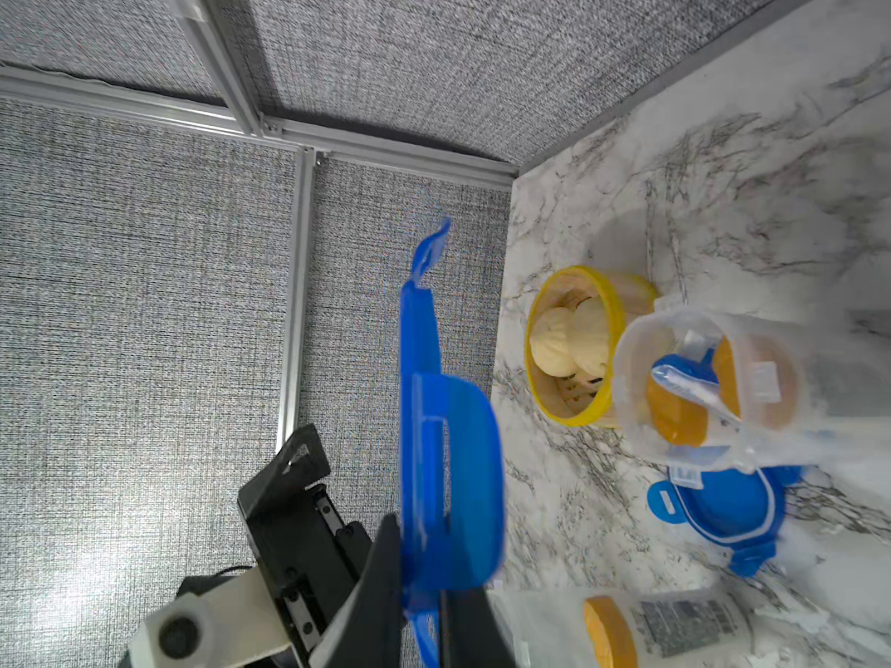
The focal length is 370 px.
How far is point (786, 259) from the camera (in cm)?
26.7
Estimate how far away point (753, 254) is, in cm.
28.9
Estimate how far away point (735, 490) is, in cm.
28.6
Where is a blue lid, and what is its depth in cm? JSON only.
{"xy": [451, 553], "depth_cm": 7.6}
